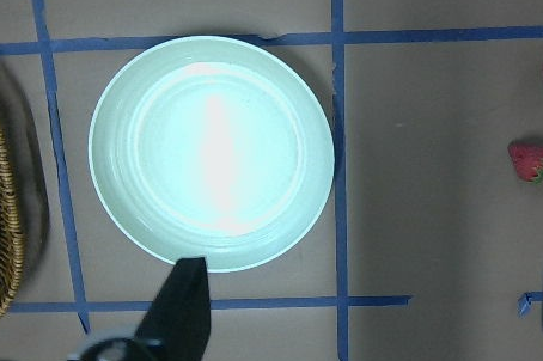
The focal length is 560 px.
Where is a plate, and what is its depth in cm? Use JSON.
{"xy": [212, 142], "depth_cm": 46.4}
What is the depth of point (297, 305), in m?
0.507
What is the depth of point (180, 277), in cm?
13.0
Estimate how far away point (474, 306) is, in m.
0.507
